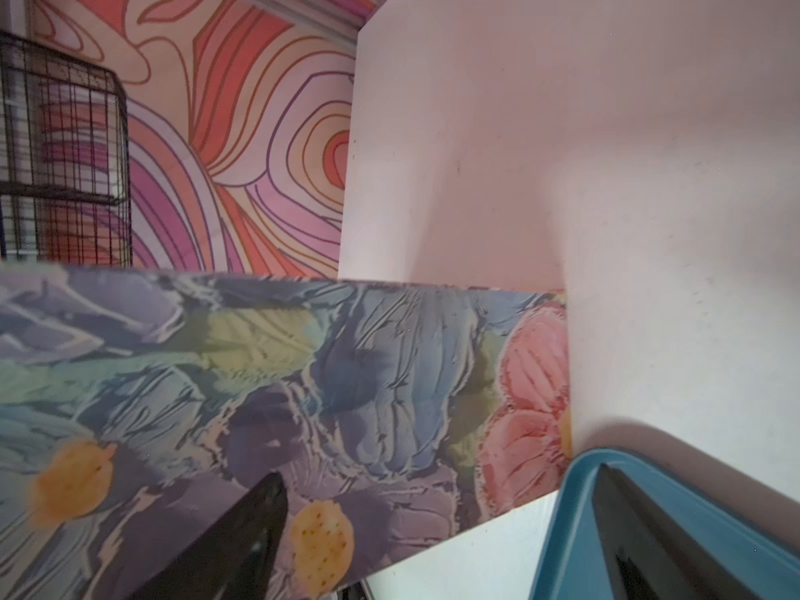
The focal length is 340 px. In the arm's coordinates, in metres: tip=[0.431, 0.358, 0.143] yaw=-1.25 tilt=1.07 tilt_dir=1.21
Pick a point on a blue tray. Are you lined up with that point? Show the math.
Blue tray: at (770, 569)
Where the gripper would land, going straight down: (651, 430)
Error right in the image ~ 0.041 m
Error up in the image ~ -0.040 m
Image right, in the arm's axes = (cos(yaw), sin(yaw)) = (cos(-1.25), sin(-1.25)) = (0.315, -0.949)
Image up, in the arm's axes = (-sin(yaw), cos(yaw)) = (0.949, 0.315)
Move = error right * image right + error up * image up = 0.041 * (0.315, -0.949) + (-0.040) * (0.949, 0.315) = (-0.025, -0.052) m
Target = tip + move = (0.431, 0.358) + (-0.025, -0.052) = (0.406, 0.306) m
Length of the move = sqrt((-0.025)**2 + (-0.052)**2) = 0.058 m
Lined up (within 0.02 m)? 0.058 >= 0.02, so no
